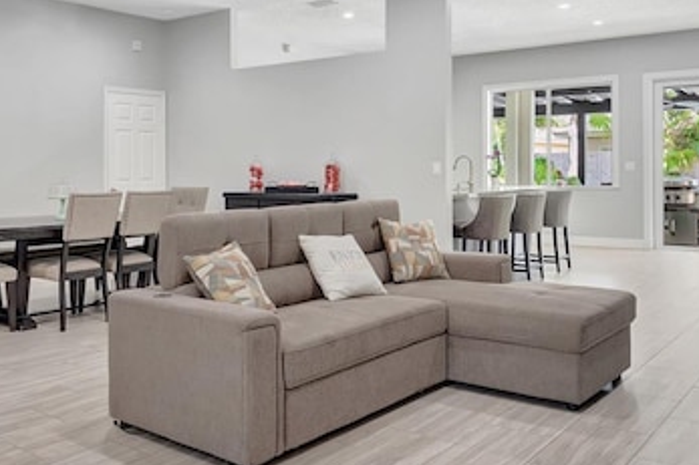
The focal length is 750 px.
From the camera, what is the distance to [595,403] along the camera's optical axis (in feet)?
12.7

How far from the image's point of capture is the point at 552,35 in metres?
10.4

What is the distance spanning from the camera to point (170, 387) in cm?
302

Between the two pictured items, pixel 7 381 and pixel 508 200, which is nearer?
pixel 7 381

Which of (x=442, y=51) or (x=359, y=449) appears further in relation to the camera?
(x=442, y=51)

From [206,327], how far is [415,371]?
4.11 ft

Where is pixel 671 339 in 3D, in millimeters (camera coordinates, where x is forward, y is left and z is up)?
(5285, -2055, -671)

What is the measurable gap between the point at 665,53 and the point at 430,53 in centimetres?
513

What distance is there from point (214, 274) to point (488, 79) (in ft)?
30.7

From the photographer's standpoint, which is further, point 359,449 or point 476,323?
point 476,323

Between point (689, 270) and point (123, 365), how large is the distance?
23.3ft

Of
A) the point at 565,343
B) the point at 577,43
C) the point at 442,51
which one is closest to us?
the point at 565,343

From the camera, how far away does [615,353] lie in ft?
13.2

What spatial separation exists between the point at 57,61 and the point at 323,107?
2.88m

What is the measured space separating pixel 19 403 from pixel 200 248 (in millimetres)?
1184

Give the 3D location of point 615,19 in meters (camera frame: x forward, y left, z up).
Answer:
(9.41, -3.18, 2.61)

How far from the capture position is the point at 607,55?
429 inches

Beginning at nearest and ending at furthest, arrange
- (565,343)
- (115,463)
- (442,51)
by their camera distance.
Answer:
(115,463) < (565,343) < (442,51)

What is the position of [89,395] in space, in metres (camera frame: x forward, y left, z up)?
(3.73, 1.32, -0.83)

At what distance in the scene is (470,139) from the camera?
1213 centimetres

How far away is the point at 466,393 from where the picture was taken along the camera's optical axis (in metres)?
3.95

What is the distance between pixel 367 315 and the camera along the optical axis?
353 centimetres

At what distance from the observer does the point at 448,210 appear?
694 cm
